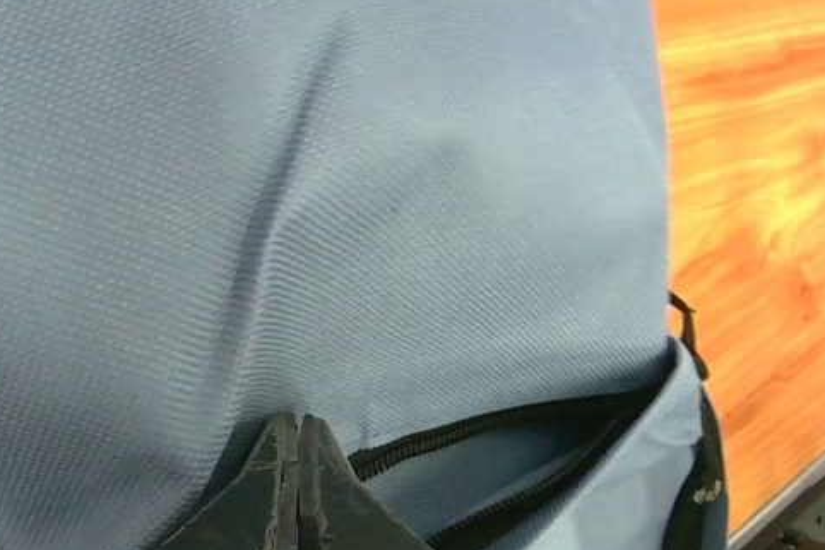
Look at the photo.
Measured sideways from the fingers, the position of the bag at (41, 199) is four centimetres left.
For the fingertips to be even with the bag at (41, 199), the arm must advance one centimetre.
